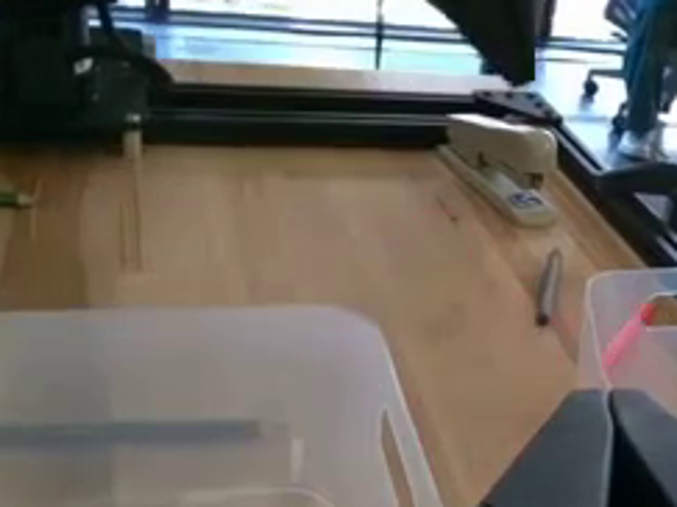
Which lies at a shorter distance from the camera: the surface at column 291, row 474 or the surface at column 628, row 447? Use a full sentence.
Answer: Between the surface at column 291, row 474 and the surface at column 628, row 447, the one closer to the camera is the surface at column 628, row 447.
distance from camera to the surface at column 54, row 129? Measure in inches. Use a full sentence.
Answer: In this image, the depth of the surface at column 54, row 129 is roughly 24.9 in.
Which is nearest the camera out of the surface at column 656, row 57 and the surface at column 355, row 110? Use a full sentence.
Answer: Comparing how far the surface at column 656, row 57 and the surface at column 355, row 110 are from the camera, the nearer is the surface at column 355, row 110.
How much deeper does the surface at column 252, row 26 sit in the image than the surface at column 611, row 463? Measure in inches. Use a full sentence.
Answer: The surface at column 252, row 26 is more remote from the camera than the surface at column 611, row 463 by 142.0 in.
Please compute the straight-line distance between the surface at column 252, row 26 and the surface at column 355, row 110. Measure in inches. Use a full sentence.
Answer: The actual distance between the surface at column 252, row 26 and the surface at column 355, row 110 is close to 121.1 in.
